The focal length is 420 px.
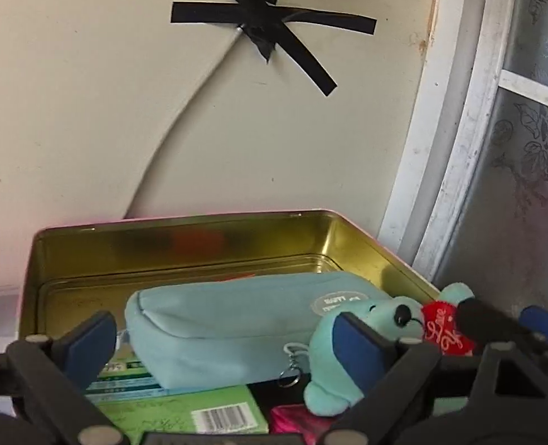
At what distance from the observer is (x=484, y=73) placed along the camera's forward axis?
42.6cm

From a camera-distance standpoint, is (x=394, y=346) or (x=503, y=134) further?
(x=503, y=134)

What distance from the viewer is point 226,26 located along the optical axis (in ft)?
1.031

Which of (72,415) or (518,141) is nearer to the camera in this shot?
(72,415)

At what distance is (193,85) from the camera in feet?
1.064

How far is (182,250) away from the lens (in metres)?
0.362

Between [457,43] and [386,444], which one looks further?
[457,43]

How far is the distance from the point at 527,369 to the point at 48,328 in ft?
1.019

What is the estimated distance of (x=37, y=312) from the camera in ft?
0.923

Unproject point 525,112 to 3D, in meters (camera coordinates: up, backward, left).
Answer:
(0.124, -0.407, -0.295)

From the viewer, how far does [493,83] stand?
1.392 feet

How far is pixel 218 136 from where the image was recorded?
360mm

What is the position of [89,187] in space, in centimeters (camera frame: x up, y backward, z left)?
(2.9, -31.6, 15.0)

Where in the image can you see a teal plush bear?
(327, 358)

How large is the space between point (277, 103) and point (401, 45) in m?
0.176

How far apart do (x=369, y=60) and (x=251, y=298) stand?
283mm

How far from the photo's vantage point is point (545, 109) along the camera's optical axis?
385mm

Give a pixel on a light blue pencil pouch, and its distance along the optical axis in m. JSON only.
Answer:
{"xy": [233, 324], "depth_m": 0.253}

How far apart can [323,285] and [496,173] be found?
11.46 inches

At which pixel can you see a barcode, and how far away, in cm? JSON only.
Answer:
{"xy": [224, 418], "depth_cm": 21.3}

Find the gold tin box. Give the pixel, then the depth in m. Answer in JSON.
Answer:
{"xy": [176, 236], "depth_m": 0.353}
